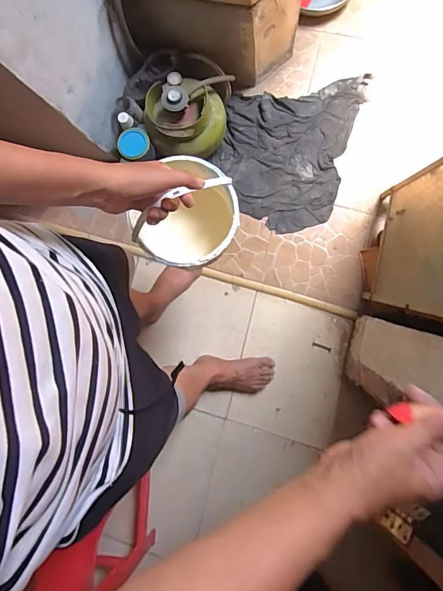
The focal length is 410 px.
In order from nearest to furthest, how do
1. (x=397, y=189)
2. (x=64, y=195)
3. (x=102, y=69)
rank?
(x=64, y=195) < (x=102, y=69) < (x=397, y=189)

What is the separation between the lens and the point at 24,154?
16.12 inches

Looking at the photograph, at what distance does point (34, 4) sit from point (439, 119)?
1.313 metres

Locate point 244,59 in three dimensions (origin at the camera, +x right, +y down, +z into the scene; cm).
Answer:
(7.3, -73.2, 110.7)

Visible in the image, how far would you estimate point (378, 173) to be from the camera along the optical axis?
1.309 m

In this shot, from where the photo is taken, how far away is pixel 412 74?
130.1 cm

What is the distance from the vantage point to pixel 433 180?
2.903 ft

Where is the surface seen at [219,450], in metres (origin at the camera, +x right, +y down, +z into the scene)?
(-0.007, 0.403, 1.343)

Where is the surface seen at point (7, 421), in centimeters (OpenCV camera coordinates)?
(-14.1, 7.4, 29.7)

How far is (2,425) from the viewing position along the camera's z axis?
0.294m

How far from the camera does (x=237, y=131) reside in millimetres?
1292

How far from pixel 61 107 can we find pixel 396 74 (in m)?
1.146

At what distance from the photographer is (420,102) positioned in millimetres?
1309

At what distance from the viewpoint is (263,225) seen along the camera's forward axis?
1324mm

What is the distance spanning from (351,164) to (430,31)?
2.105 ft

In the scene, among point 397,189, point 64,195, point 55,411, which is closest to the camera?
point 55,411

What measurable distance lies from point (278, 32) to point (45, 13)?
680 mm

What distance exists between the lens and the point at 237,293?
4.420 feet

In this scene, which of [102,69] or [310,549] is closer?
[310,549]

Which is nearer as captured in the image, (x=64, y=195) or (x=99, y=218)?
(x=64, y=195)

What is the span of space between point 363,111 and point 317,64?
237mm

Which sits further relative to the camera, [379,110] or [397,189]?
[379,110]

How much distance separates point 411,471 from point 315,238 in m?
0.983
